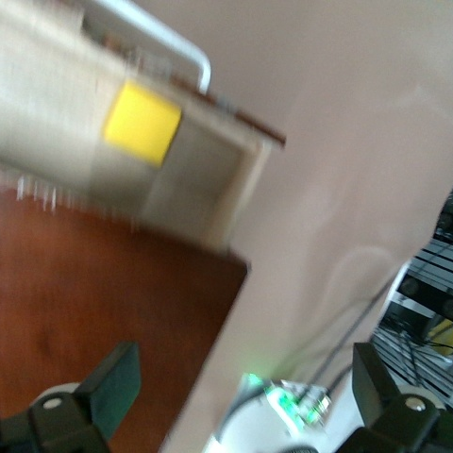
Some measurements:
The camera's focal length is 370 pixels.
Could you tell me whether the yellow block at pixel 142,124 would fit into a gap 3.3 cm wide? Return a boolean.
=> false
